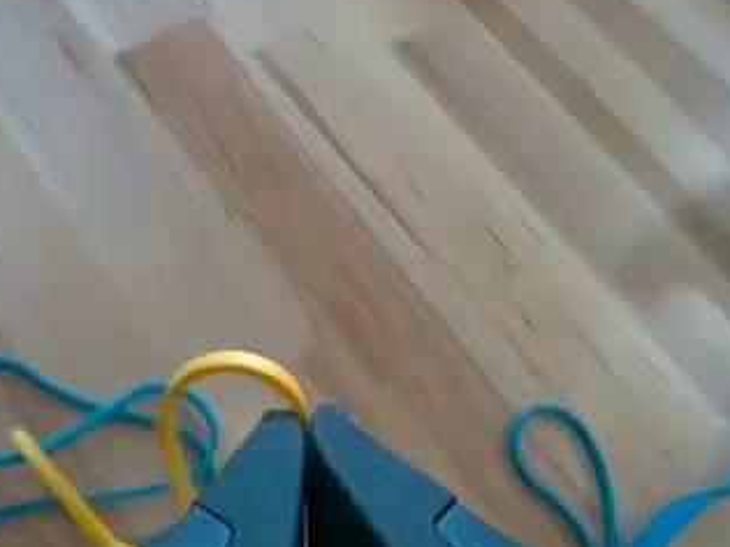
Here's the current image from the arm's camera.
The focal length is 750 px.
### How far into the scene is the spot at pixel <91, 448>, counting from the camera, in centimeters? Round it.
19 centimeters

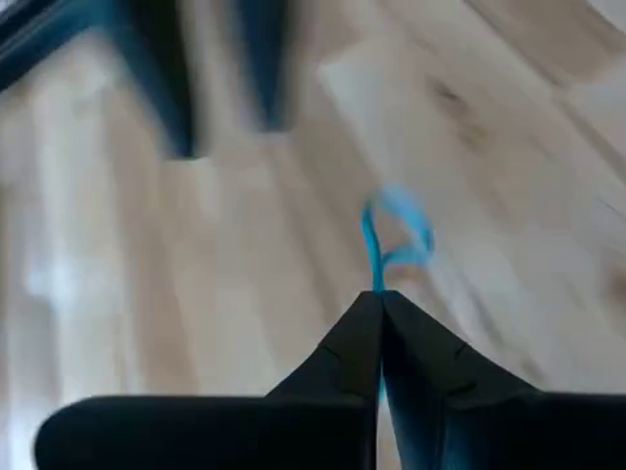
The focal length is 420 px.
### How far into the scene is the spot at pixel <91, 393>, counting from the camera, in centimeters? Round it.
25 centimeters

